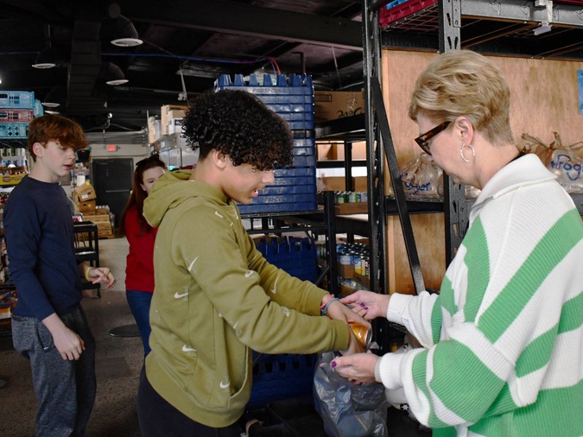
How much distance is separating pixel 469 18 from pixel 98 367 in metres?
4.36

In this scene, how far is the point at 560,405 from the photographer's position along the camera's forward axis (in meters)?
1.15

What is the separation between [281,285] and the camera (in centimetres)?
186

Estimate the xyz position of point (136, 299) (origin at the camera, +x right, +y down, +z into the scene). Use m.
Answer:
(-0.99, 0.51, 3.47)

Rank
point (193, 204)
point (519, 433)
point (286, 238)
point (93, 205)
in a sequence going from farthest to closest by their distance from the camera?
point (93, 205), point (286, 238), point (193, 204), point (519, 433)

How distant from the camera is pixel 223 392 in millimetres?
1421

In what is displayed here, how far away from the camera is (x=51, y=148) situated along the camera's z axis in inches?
108

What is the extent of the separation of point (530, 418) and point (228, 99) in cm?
106

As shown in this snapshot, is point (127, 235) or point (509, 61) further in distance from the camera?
point (127, 235)

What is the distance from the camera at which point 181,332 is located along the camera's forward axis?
1.44 m

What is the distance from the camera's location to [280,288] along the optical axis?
1.85m

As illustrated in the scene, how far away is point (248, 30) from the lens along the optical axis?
6.56m

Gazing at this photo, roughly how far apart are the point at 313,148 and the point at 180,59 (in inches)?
280

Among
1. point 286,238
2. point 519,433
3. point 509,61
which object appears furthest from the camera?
point 286,238

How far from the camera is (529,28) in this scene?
232 cm

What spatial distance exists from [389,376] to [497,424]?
24 centimetres

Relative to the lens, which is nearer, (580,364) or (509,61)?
(580,364)

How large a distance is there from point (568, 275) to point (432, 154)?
0.44 metres

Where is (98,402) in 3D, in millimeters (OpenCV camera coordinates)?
(-1487, 1417, 4206)

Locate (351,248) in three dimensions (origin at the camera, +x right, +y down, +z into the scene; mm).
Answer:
(392, 193, 3537)

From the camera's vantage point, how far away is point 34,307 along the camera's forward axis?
2.50m

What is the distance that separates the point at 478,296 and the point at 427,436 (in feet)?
4.97

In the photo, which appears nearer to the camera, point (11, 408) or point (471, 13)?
point (471, 13)
